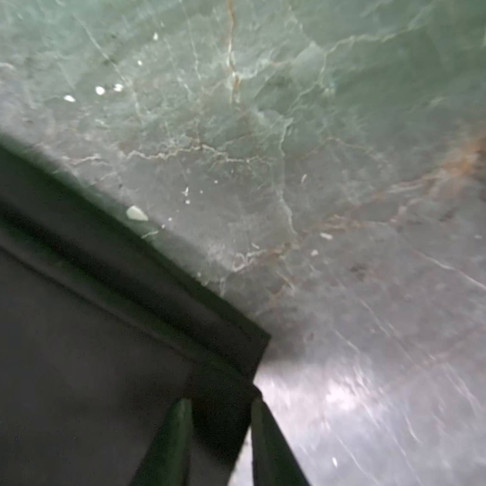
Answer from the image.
How far forward, along the gripper's axis, is the black skirt at pixel <7, 348> from the tips of the jaws? (Unit: inches) Roughly is fine.
1 in
Please state the horizontal and vertical adjustment that aligns the gripper's axis with the black skirt at pixel <7, 348>. (Unit: inches) Roughly is fine.
left 4 in, up 0 in
